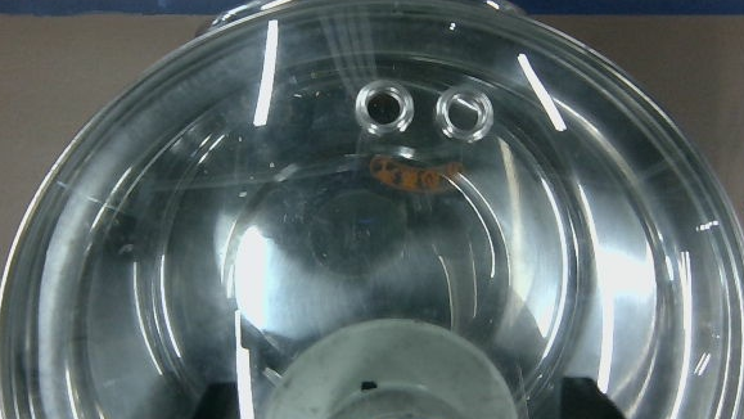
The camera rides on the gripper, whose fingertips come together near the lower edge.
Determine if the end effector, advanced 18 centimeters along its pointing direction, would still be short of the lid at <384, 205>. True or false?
False

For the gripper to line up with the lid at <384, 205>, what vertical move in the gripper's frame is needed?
Measured in the wrist cam image, the lid at <384, 205>'s vertical distance from the end effector's aim line is 4.2 centimeters up.

